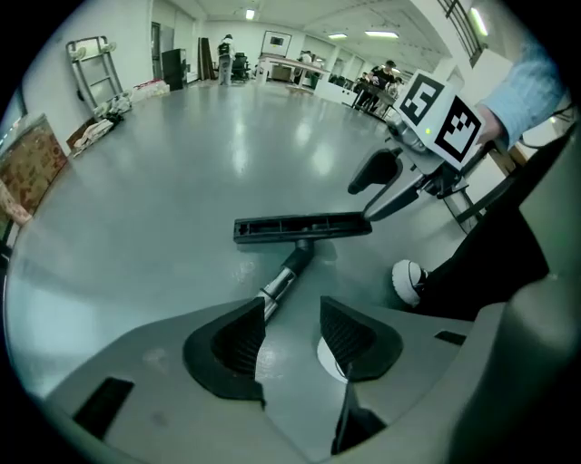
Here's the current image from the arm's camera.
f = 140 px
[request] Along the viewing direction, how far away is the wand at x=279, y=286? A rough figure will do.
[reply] Maybe 22cm.
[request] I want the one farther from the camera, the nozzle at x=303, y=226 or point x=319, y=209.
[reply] point x=319, y=209
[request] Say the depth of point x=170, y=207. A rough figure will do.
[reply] Somewhere near 26cm.
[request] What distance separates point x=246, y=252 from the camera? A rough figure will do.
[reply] Somewhere near 27cm.
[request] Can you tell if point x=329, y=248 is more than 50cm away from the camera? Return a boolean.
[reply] false
